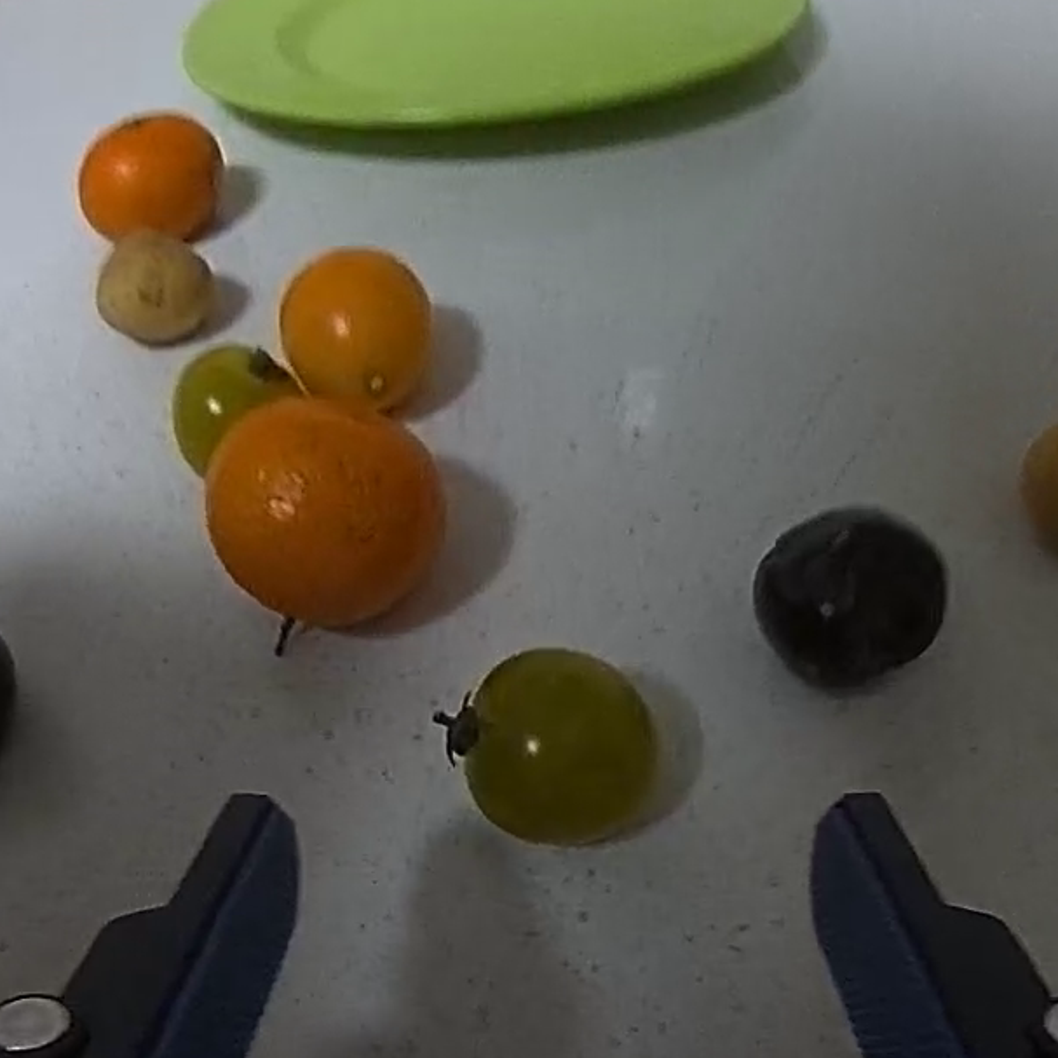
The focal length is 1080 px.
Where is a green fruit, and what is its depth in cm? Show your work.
Position in the image: (553, 738)
Endpoints: (510, 657), (604, 838)
Apparent span = √((604 - 510)² + (838 - 657)²) = 204 px
True span ≈ 2.9 cm
Depth = focal length · true span / apparent span = 1080 · 2.9 / 204 = 15.4 cm
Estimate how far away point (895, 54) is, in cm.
33.6
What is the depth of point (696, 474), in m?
0.20
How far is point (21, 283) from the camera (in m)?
0.27
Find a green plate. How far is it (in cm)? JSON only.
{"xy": [515, 6], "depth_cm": 36.5}
